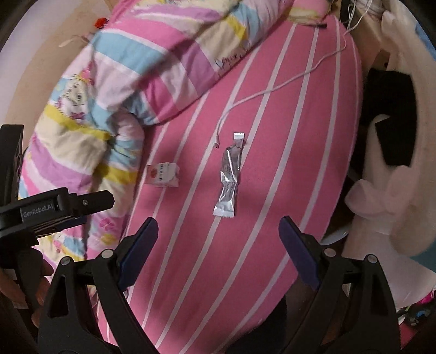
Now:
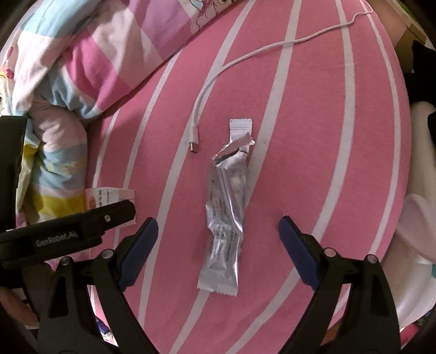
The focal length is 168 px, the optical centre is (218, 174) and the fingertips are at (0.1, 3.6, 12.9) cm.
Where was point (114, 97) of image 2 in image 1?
[168, 114]
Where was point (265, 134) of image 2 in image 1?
[250, 139]
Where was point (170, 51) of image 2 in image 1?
[203, 91]
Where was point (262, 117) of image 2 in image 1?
[249, 131]
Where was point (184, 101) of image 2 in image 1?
[211, 122]
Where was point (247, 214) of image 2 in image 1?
[240, 175]
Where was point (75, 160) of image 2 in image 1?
[138, 149]
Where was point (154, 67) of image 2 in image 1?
[193, 100]
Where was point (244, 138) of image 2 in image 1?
[239, 141]
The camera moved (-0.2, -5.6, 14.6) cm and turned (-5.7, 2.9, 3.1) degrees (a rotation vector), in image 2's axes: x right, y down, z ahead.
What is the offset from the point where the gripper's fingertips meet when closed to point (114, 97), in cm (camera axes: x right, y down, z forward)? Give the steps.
Same point in image 1: (168, 114)
Lens distortion: too large to triangulate
Depth ≈ 15.9 cm
Right of the camera ≈ -12.7 cm
Down from the camera ≈ -9.4 cm
Offset = (right, down, depth) − fingertips = (-12.7, -9.4, 15.9) − (0.1, 3.6, 12.9) = (-12.8, -13.0, 3.0) cm
Between the fingers? no
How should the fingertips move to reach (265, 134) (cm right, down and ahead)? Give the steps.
Same point in image 1: (250, 139)
Lens distortion: too large to triangulate
Depth ≈ 12.6 cm
Right of the camera ≈ 3.7 cm
Down from the camera ≈ -3.2 cm
Offset = (right, down, depth) − fingertips = (3.7, -3.2, 12.6) − (0.1, 3.6, 12.9) = (3.6, -6.8, -0.3) cm
Between the fingers? no
